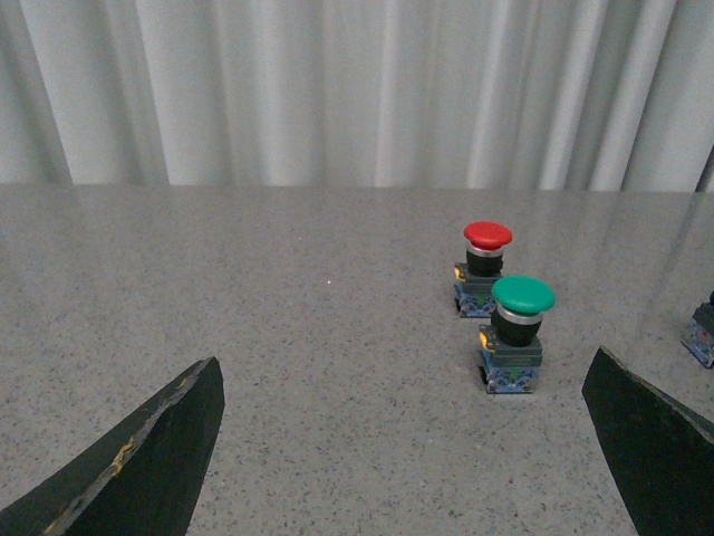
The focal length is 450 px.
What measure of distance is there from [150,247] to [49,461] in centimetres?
28.2

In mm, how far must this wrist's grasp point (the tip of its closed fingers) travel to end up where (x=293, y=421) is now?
199

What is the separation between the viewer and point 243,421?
280 millimetres

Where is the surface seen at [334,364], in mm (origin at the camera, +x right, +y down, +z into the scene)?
(-17, 66, 327)

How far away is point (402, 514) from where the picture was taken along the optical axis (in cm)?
22.8

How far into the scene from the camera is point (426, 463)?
0.254 meters

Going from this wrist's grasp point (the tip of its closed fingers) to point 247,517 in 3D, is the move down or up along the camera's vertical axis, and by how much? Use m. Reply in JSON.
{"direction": "down", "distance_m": 0.102}

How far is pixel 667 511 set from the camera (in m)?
0.077

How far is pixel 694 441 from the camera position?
0.073 meters

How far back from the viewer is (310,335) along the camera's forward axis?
1.175ft

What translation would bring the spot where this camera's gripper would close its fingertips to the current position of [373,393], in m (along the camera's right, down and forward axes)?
(0.002, 0.059, 0.200)

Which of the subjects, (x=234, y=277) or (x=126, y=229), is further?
(x=126, y=229)

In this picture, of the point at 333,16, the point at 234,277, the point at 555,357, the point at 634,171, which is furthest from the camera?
the point at 634,171

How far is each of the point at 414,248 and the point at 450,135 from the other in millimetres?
256

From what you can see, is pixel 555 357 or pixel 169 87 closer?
pixel 555 357

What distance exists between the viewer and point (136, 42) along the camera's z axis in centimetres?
59.7

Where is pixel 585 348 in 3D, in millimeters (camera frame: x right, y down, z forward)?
(179, 58, 346)

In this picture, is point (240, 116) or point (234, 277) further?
point (240, 116)

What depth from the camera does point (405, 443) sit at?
266 millimetres

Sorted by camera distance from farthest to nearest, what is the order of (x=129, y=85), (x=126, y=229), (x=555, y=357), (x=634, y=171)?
(x=634, y=171) → (x=129, y=85) → (x=126, y=229) → (x=555, y=357)

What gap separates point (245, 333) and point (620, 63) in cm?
62.7

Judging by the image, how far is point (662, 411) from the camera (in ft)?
0.260

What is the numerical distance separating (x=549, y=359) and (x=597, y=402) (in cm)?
25.9

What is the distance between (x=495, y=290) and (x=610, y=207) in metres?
0.437

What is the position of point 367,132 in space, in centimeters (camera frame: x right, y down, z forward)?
(1.6, -20.9, 65.3)

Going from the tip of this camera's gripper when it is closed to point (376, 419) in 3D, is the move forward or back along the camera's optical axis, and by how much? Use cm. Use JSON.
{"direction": "forward", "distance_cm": 18.0}

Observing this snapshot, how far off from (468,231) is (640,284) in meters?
0.209
